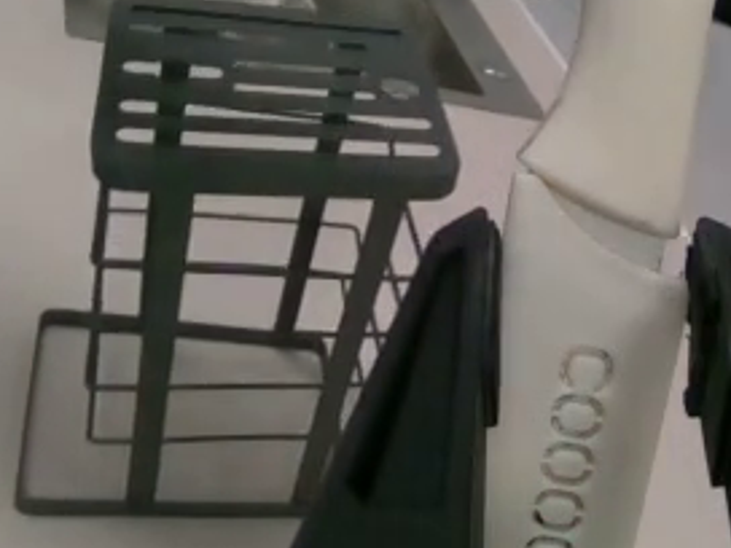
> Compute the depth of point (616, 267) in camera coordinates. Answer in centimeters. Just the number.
11.0
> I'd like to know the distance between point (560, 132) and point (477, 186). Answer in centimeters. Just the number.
54.8
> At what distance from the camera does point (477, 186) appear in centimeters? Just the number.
65.1
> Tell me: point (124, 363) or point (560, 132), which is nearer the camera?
point (560, 132)
